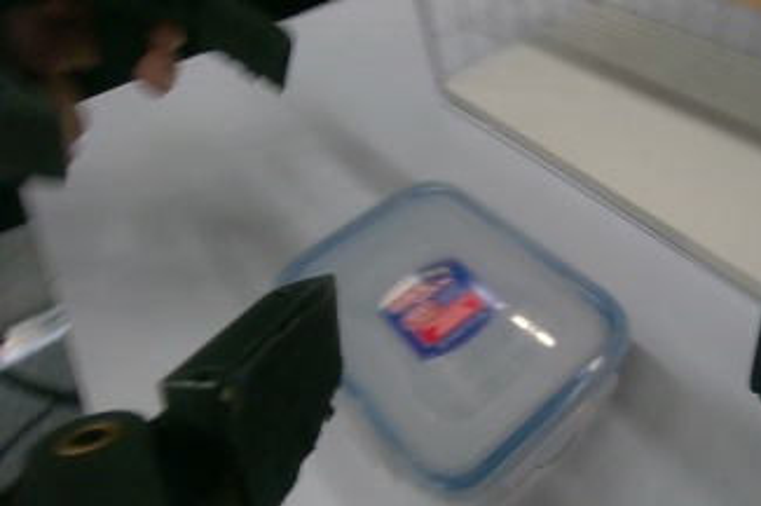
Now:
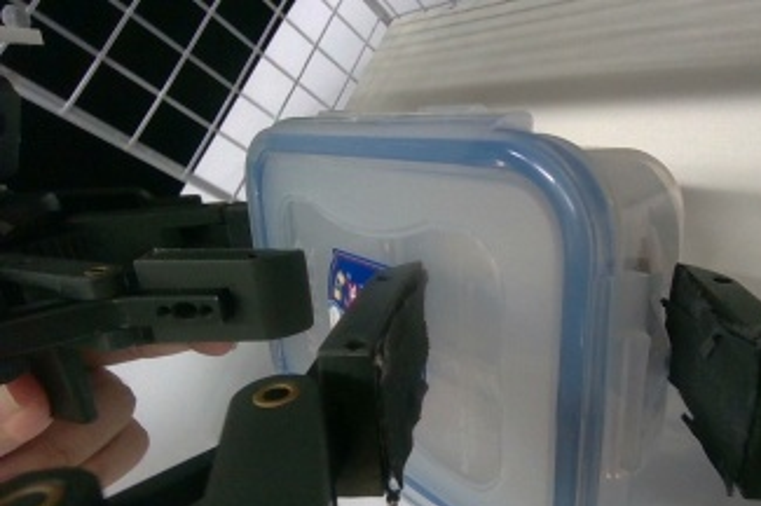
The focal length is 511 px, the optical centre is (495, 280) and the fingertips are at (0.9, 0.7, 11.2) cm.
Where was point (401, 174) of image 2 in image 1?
[702, 87]
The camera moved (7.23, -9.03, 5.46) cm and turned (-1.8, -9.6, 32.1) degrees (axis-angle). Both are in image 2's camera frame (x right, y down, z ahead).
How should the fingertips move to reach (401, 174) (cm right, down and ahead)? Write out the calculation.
Same point in image 1: (702, 87)
Lens distortion: small
Corrected for the turn = (702, 87) rotated by (1.8, 9.6, -32.1) degrees = (653, -56)
Parallax in x = 653 - 401 = 252 px
Pixels from centre = 653 - 495 = 158 px
Depth = (focal length · move right - pixels from centre · move ahead) / parallax = (511 · 7.23 - 158 · 5.46) / 252 = (3694.53 - 862.68) / 252 = 2831.85 / 252 = 11.2 cm
Right of the camera = (x - centre x) · depth / focal length = (401 - 495) · 11.2 / 511 = -2.1 cm
Down from the camera = (y - centre y) · depth / focal length = (174 - 280) · 11.2 / 511 = -2.3 cm
Offset = (right, down, depth) - fingertips = (-2.1, -2.3, 11.2) - (0.9, 0.7, 11.2) = (-3.0, -3.0, 0.0) cm
Between the fingers? no
